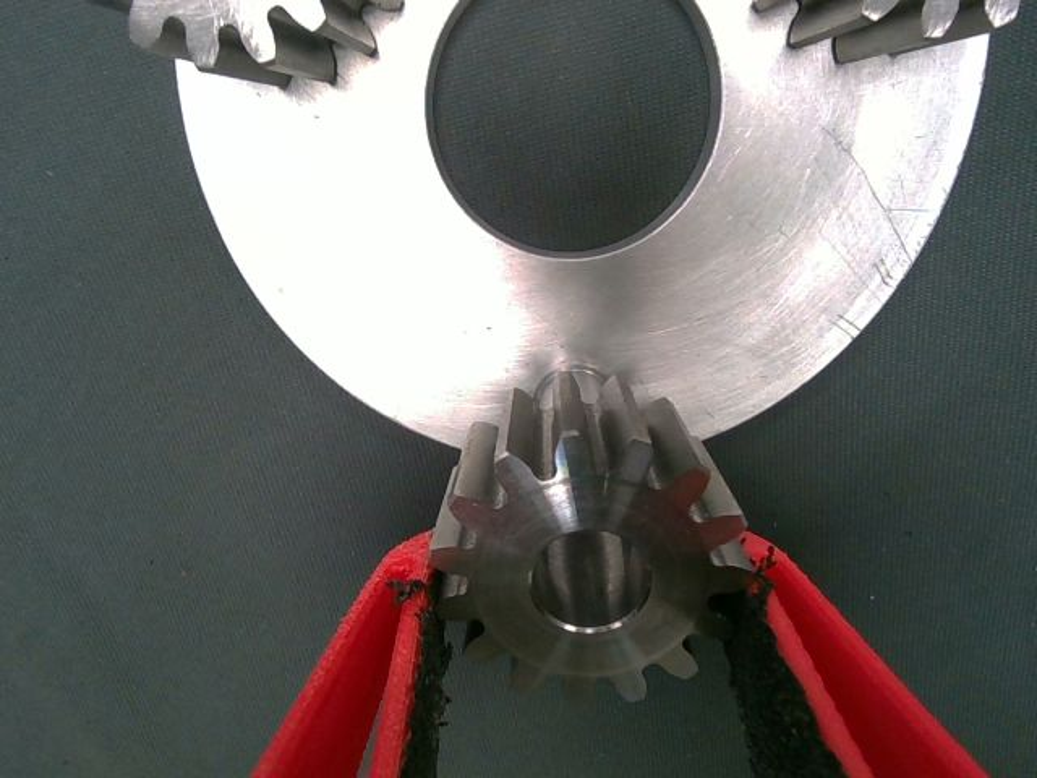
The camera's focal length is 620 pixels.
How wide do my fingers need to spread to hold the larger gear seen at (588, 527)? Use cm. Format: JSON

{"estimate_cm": 3.6}

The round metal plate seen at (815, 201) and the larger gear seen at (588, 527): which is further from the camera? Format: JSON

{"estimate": "round metal plate"}

